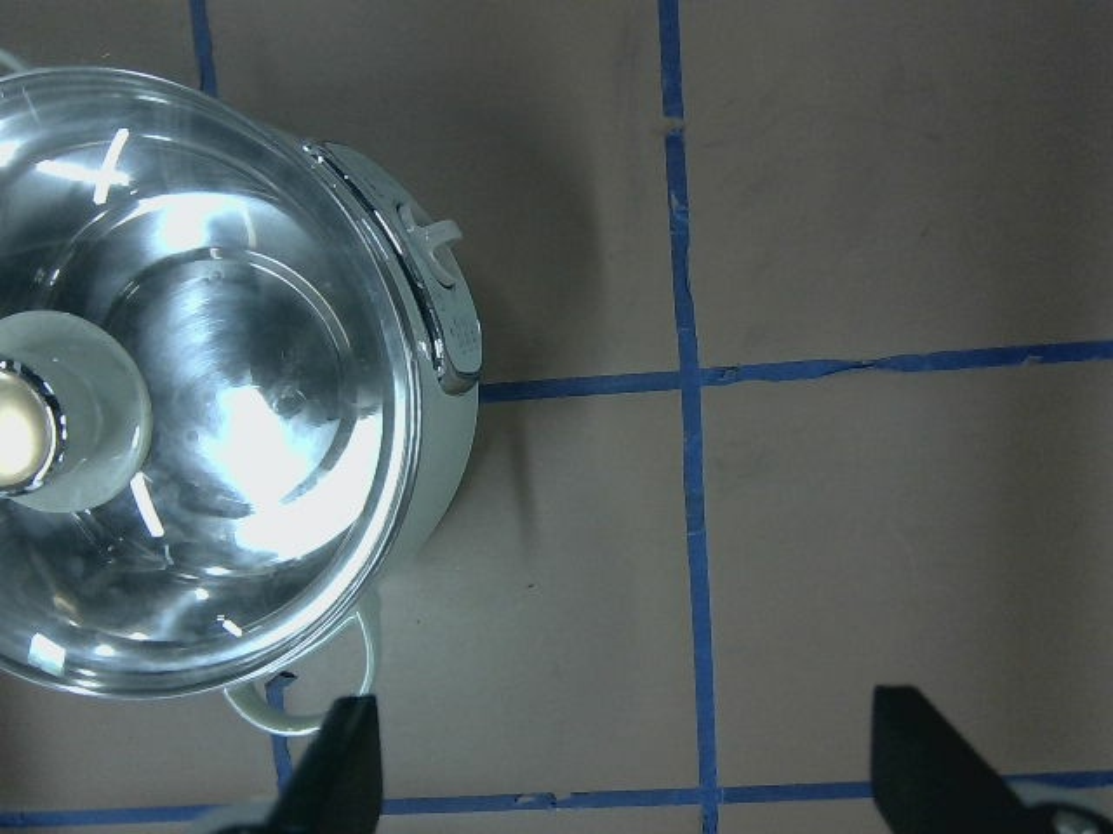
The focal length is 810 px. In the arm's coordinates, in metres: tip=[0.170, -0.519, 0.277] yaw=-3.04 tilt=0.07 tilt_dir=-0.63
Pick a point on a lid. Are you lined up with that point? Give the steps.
Lid: pixel (211, 365)
Spot straight below the gripper: (612, 491)
Error right in the image ≈ -0.189 m
Error up in the image ≈ 0.073 m
Image right, in the arm's axes = (cos(yaw), sin(yaw)) = (cos(-3.04), sin(-3.04)) = (-0.995, -0.101)
Image up, in the arm's axes = (-sin(yaw), cos(yaw)) = (0.101, -0.995)
Move = error right × image right + error up × image up = -0.189 × (-0.995, -0.101) + 0.073 × (0.101, -0.995) = (0.195, -0.054) m
Goal = tip + move = (0.170, -0.519) + (0.195, -0.054) = (0.365, -0.573) m
Distance to move = √(0.195² + (-0.054)²) = 0.202 m
Lined up (within 0.02 m)? 0.202 ≥ 0.02, so no
